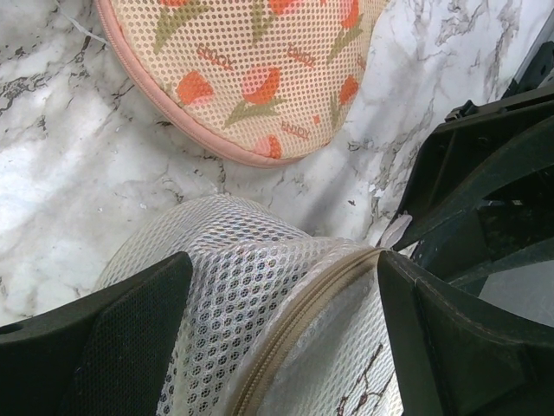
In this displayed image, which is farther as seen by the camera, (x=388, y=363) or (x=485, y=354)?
(x=388, y=363)

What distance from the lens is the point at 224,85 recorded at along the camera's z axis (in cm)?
21.5

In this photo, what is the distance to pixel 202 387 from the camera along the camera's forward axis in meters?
0.135

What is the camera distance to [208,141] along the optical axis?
208mm

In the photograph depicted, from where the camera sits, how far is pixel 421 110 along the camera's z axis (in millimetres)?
352

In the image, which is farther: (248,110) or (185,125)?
(248,110)

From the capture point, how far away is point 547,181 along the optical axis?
17.6cm

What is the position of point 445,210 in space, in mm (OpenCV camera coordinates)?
(84, 1, 181)

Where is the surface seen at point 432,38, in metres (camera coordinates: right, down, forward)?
(0.151, -0.164, 0.354)

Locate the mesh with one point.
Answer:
[270, 304]

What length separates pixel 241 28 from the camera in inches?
8.37

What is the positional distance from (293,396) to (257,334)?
0.025 metres

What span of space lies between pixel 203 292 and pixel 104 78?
14.8 cm

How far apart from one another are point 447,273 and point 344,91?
13.8cm

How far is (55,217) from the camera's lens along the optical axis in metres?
0.214

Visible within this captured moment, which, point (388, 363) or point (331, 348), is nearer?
point (331, 348)

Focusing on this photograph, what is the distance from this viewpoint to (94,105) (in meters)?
0.219

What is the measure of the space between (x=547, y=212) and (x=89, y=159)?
249 millimetres
